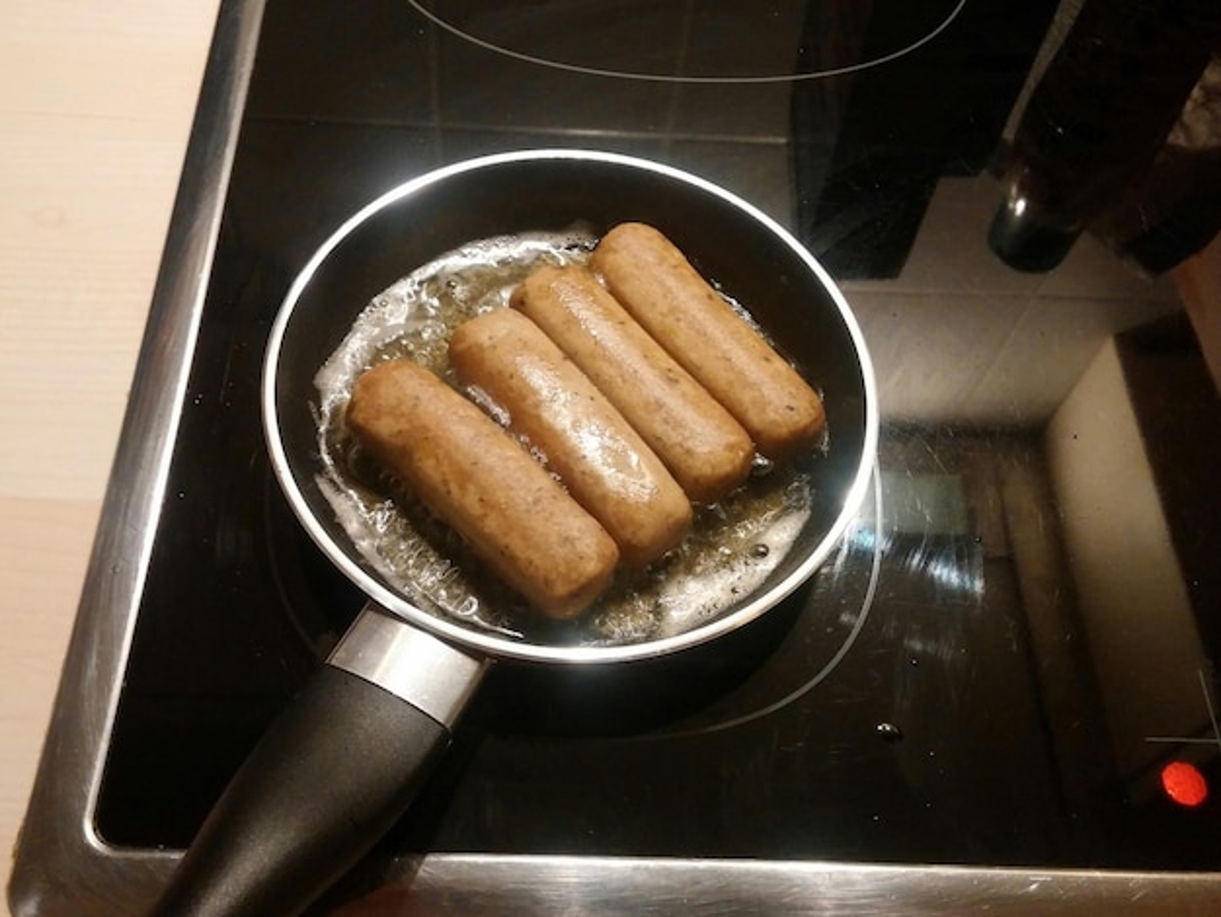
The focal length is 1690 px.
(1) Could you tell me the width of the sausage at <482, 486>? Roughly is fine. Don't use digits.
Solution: three centimetres
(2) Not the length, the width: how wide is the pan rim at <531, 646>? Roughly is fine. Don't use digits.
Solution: nineteen centimetres
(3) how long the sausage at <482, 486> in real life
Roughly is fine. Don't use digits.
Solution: ten centimetres
